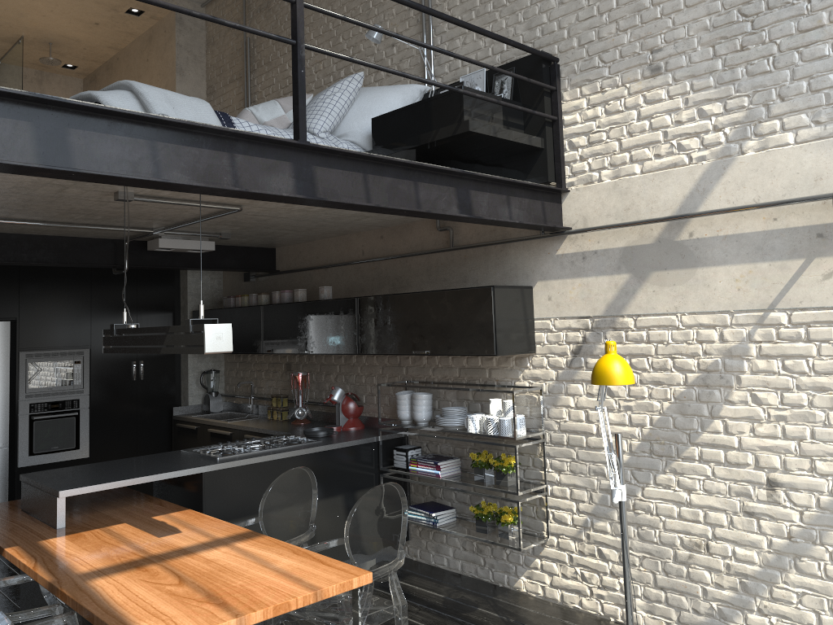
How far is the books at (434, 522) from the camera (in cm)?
490.6
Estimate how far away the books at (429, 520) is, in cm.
490.4
